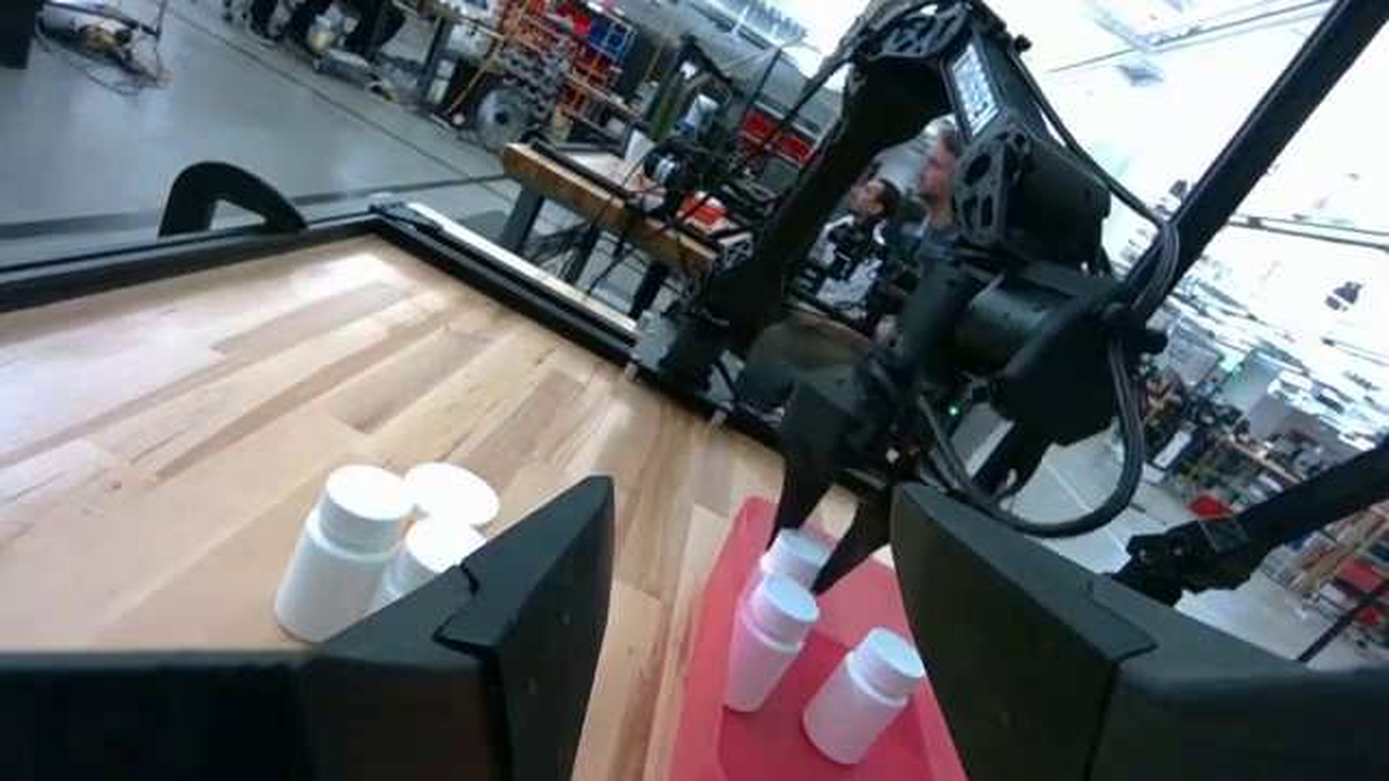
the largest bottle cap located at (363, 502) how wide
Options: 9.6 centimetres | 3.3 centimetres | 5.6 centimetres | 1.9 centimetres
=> 3.3 centimetres
